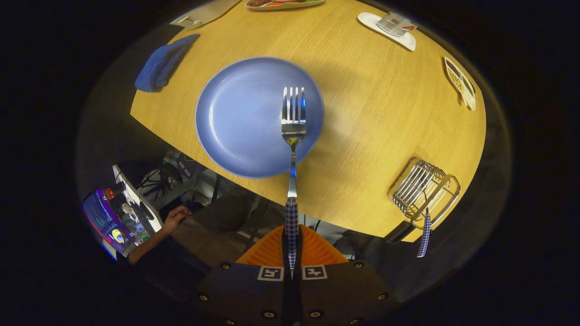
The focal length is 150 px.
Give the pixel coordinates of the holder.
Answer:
[423, 189]

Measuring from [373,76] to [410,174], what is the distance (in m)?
0.202

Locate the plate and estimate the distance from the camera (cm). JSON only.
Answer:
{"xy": [244, 117], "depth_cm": 21.8}

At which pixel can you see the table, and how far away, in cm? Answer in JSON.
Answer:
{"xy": [362, 136], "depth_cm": 21.2}

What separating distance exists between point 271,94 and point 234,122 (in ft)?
0.263

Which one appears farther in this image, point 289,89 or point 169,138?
point 169,138

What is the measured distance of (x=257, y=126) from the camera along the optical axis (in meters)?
0.221

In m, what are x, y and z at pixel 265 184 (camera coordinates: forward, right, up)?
(0.258, -0.050, -0.032)

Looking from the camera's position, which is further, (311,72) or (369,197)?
(369,197)

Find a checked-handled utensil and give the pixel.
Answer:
(425, 235)

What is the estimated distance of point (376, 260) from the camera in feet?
2.476

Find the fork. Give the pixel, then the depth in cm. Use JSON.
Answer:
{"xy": [293, 136], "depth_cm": 16.4}

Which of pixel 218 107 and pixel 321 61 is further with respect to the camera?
pixel 218 107

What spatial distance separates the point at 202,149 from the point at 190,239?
0.240 metres

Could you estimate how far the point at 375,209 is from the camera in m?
0.256

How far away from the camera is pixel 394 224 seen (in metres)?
0.267

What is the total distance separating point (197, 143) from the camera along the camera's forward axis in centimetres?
25.4

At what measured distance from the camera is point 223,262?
0.064 m

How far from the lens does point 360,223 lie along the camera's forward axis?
27.2 centimetres

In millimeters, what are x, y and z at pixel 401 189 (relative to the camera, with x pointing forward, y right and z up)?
(216, 195, -44)

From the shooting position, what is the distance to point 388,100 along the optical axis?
0.599ft

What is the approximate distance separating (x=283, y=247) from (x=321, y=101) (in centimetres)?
19.3
